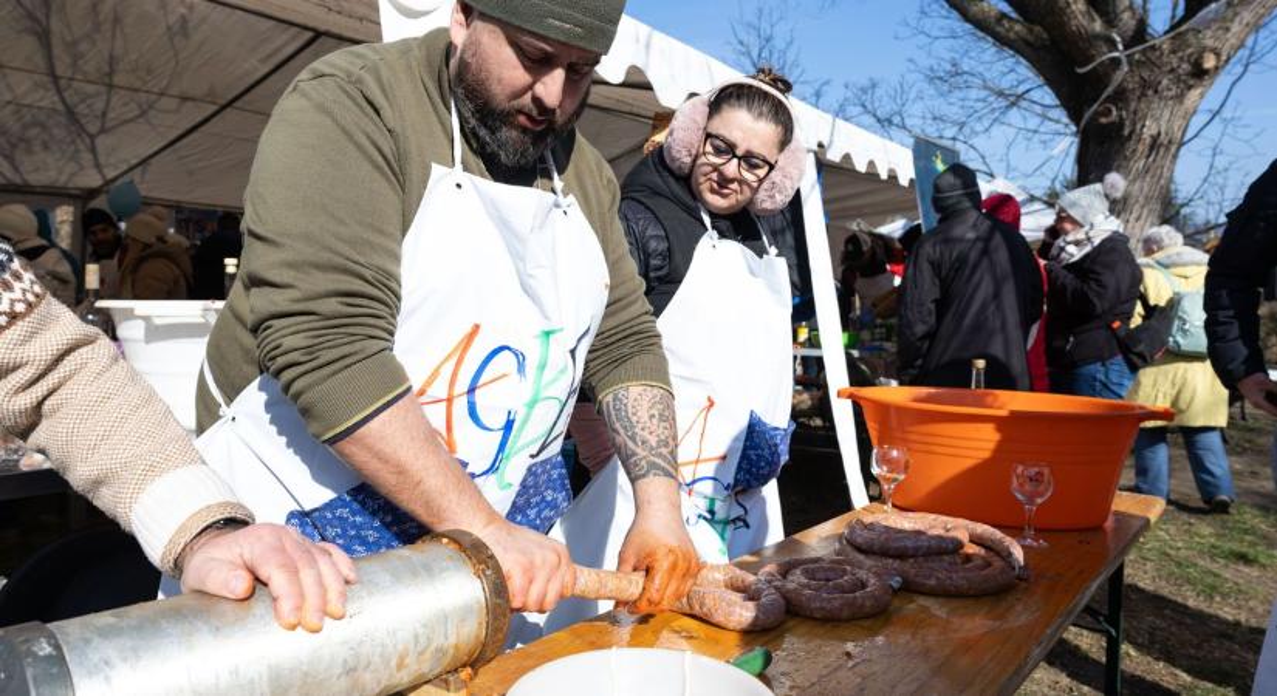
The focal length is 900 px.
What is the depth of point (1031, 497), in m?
2.23
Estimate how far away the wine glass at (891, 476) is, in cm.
239.1
